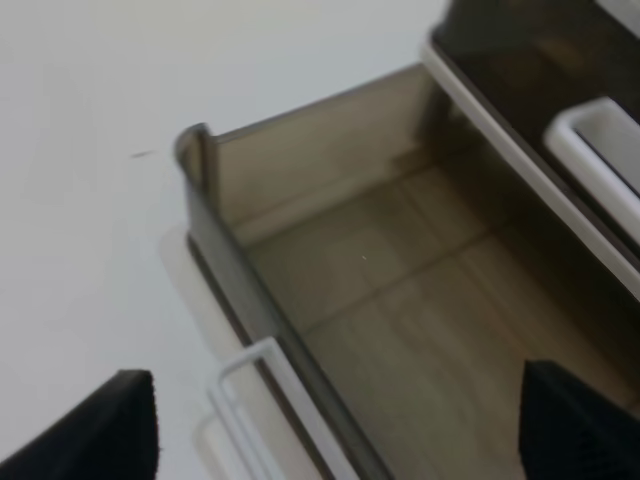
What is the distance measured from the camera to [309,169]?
36.4 centimetres

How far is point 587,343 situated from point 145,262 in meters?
0.26

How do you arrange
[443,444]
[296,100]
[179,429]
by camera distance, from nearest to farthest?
1. [443,444]
2. [179,429]
3. [296,100]

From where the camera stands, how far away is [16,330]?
0.32 m

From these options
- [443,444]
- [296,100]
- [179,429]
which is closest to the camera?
[443,444]

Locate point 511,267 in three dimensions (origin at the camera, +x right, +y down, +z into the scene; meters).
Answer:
(0.117, 0.016, 0.379)

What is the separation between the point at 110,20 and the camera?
440 millimetres

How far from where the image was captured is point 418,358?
13.39 inches

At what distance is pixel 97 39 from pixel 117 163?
0.358 ft

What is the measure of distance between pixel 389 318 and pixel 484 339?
5.6cm

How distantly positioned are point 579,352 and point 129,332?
25.3 cm

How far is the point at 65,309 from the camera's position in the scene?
328 mm

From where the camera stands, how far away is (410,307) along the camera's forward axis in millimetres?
356

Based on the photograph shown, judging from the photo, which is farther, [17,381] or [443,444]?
[17,381]

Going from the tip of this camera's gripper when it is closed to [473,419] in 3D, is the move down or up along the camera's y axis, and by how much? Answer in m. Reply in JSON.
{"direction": "down", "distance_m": 0.065}

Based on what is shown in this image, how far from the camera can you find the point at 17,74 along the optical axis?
15.88 inches

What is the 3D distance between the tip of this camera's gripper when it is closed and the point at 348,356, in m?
0.22

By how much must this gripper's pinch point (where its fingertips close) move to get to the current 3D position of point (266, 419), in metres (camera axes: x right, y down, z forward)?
(-0.011, -0.002, -0.026)

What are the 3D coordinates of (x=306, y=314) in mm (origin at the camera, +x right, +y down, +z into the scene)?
(-9, 42, 345)

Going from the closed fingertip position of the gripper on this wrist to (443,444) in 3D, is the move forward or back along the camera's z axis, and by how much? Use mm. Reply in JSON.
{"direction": "back", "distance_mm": 33}

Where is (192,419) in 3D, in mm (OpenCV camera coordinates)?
(-65, 90, 308)

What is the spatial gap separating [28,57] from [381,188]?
252 mm

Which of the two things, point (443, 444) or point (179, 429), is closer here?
point (443, 444)

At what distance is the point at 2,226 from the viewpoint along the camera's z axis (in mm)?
347

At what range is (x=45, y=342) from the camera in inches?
12.50

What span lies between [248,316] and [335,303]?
2.46 inches
